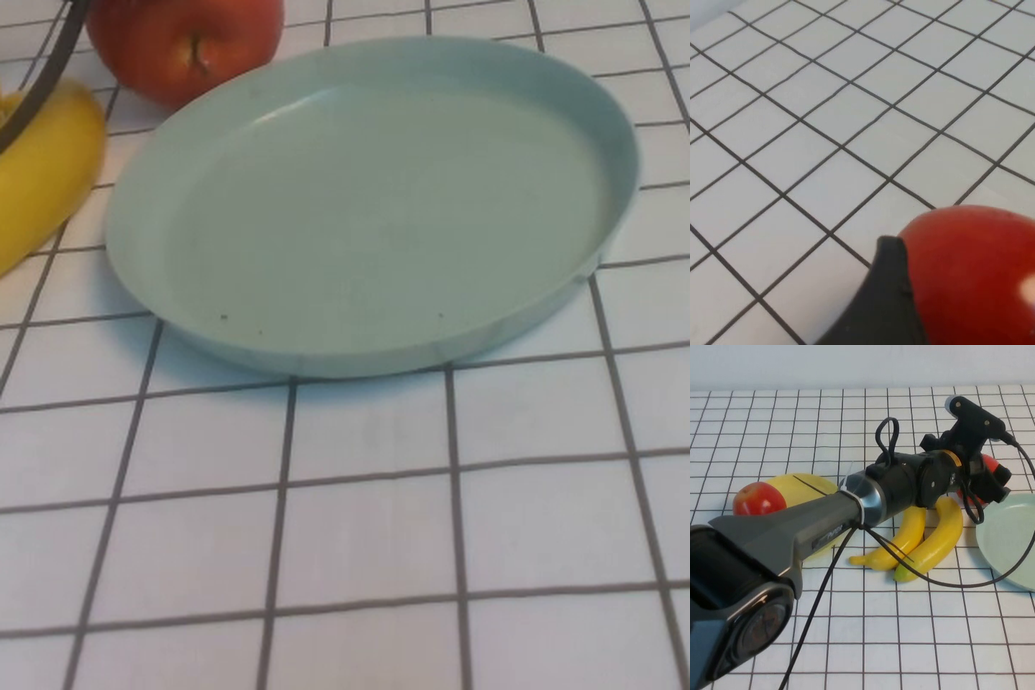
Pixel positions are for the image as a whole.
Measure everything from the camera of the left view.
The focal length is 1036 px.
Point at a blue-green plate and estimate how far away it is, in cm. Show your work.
Pixel: (374, 195)
Edge pixels: (106, 251), (639, 166)
Apparent span = sqrt((639 - 106)**2 + (251 - 166)**2) = 540 px
Physical span ~ 19.2 cm
Distance = focal length * physical span / apparent span = 1036 * 19.2 / 540 = 36.8 cm
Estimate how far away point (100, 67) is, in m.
0.516
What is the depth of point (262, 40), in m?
0.442
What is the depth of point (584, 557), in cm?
27.4
